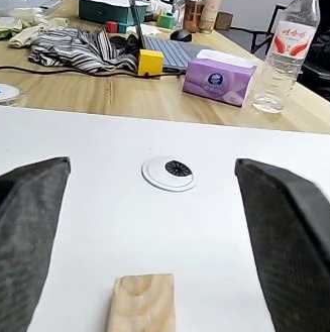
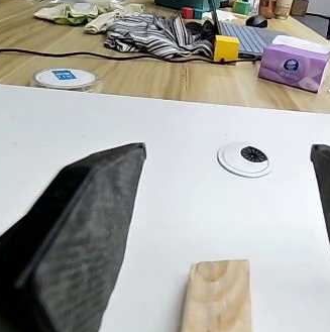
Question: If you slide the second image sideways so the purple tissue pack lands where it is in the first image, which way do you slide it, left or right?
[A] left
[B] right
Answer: A

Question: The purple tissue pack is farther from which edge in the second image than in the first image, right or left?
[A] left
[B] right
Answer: A

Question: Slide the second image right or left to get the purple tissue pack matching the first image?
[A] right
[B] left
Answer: B

